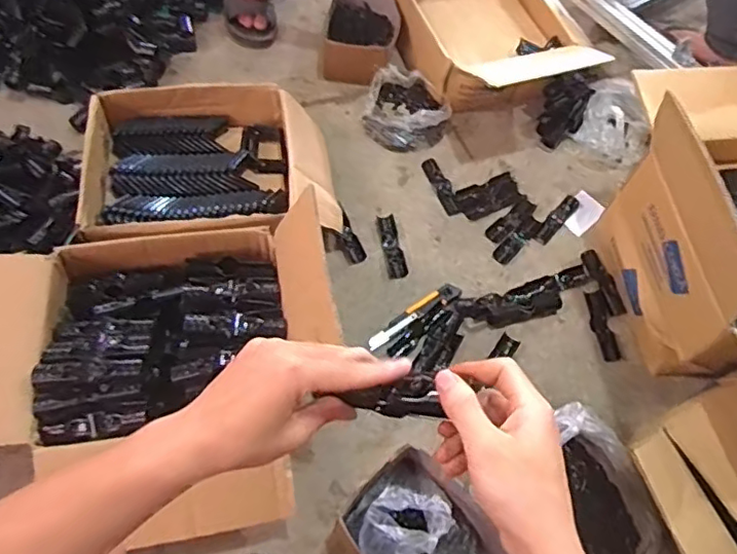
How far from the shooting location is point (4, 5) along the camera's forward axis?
123.0 centimetres

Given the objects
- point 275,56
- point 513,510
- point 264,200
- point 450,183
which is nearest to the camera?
point 513,510

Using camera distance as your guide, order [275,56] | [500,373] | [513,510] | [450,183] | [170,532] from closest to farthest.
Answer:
1. [513,510]
2. [500,373]
3. [170,532]
4. [450,183]
5. [275,56]

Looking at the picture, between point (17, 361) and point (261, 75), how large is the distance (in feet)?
2.471

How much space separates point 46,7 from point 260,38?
16.13 inches

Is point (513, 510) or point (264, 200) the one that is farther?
point (264, 200)

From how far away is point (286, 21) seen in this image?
55.36 inches

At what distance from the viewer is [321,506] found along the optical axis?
2.853 ft

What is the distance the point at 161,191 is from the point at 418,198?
453 mm

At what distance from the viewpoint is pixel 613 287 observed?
1.077 metres

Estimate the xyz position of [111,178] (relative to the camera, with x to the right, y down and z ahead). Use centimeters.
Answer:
(-43.1, -16.7, 103.9)

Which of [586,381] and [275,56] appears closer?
[586,381]

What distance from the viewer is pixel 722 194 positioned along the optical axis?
2.453 feet

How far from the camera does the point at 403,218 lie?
111.2 cm

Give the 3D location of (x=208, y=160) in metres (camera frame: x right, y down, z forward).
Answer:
(-0.278, -0.203, 1.068)

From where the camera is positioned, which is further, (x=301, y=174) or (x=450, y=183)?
(x=450, y=183)

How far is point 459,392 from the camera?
1.427 feet

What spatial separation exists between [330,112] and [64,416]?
0.738m

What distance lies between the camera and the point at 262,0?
1327mm

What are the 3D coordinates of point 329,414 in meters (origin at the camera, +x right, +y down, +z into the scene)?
(-0.029, 0.104, 0.472)

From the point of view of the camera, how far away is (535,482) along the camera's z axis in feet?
1.311

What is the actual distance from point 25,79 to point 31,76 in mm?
16

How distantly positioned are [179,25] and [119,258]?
0.643 metres
